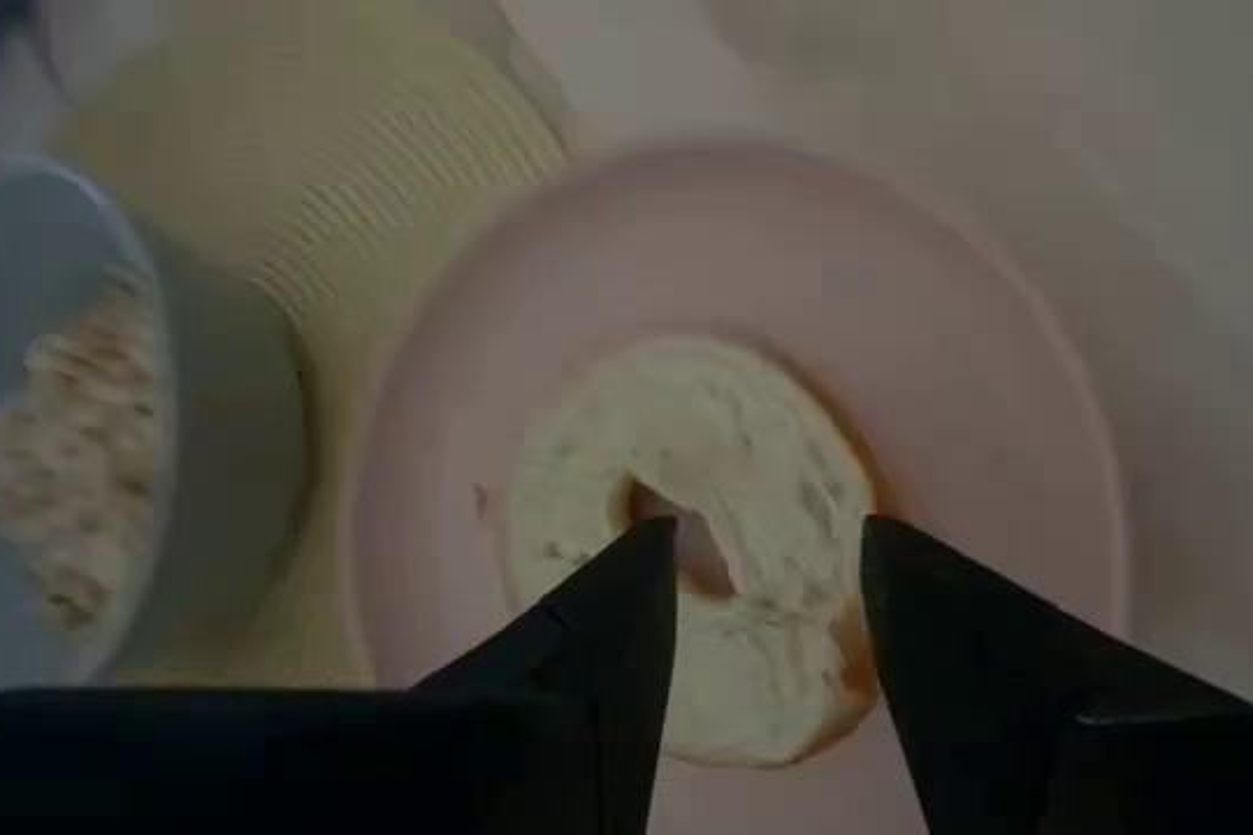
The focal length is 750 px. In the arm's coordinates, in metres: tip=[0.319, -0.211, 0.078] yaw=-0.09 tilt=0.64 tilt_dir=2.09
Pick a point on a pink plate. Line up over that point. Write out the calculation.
Pink plate: pixel (727, 240)
Spot straight below the gripper: (891, 553)
Error right in the image: about -0.040 m
Error up in the image: about 0.085 m
Image right, in the arm's axes = (cos(yaw), sin(yaw)) = (cos(-0.09), sin(-0.09)) = (0.996, -0.090)
Image up, in the arm's axes = (-sin(yaw), cos(yaw)) = (0.090, 0.996)
Move = error right * image right + error up * image up = -0.040 * (0.996, -0.090) + 0.085 * (0.090, 0.996) = (-0.032, 0.088) m
Target = tip + move = (0.319, -0.211) + (-0.032, 0.088) = (0.287, -0.123) m
Distance to move = sqrt((-0.032)^2 + 0.088^2) = 0.094 m
Lined up to begin with (within 0.02 m)? 0.094 >= 0.02, so no
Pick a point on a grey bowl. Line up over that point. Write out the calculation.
Grey bowl: pixel (47, 230)
Spot straight below the gripper: (891, 553)
Error right in the image: about -0.254 m
Error up in the image: about 0.104 m
Image right, in the arm's axes = (cos(yaw), sin(yaw)) = (cos(-0.09), sin(-0.09)) = (0.996, -0.090)
Image up, in the arm's axes = (-sin(yaw), cos(yaw)) = (0.090, 0.996)
Move = error right * image right + error up * image up = -0.254 * (0.996, -0.090) + 0.104 * (0.090, 0.996) = (-0.244, 0.126) m
Target = tip + move = (0.319, -0.211) + (-0.244, 0.126) = (0.075, -0.085) m
Distance to move = sqrt((-0.244)^2 + 0.126^2) = 0.275 m
Lined up to begin with (within 0.02 m)? 0.275 >= 0.02, so no
